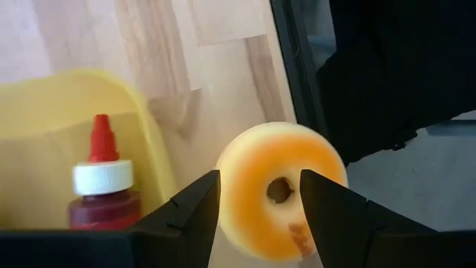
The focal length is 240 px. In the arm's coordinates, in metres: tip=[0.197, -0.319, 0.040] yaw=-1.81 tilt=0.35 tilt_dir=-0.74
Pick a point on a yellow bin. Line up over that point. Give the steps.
Yellow bin: pixel (160, 138)
Spot straight below the gripper: (253, 171)
Offset right in the picture ≈ -0.051 m
Offset up in the picture ≈ 0.016 m
Picture right, in the arm's axes = (cos(yaw), sin(yaw)) = (cos(-1.81), sin(-1.81)) = (-0.237, -0.972)
Picture up, in the arm's axes = (-sin(yaw), cos(yaw)) = (0.972, -0.237)
Move = offset right × picture right + offset up × picture up = -0.051 × (-0.237, -0.972) + 0.016 × (0.972, -0.237) = (0.028, 0.046) m
Target = tip + move = (0.197, -0.319) + (0.028, 0.046) = (0.225, -0.273) m
Length of the move = √(0.028² + 0.046²) = 0.054 m
Lined up already (within 0.02 m)? 0.054 ≥ 0.02, so no
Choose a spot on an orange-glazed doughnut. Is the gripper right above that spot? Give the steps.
Orange-glazed doughnut: pixel (279, 189)
Spot straight below the gripper: (253, 171)
Offset right in the picture ≈ 0.017 m
Offset up in the picture ≈ -0.012 m
Picture right, in the arm's axes = (cos(yaw), sin(yaw)) = (cos(-1.81), sin(-1.81)) = (-0.237, -0.972)
Picture up, in the arm's axes = (-sin(yaw), cos(yaw)) = (0.972, -0.237)
Move = offset right × picture right + offset up × picture up = 0.017 × (-0.237, -0.972) + (-0.012) × (0.972, -0.237) = (-0.016, -0.014) m
Target = tip + move = (0.197, -0.319) + (-0.016, -0.014) = (0.181, -0.333) m
Length of the move = √((-0.016)² + (-0.014)²) = 0.021 m
Lined up (within 0.02 m)? 0.021 ≥ 0.02, so no
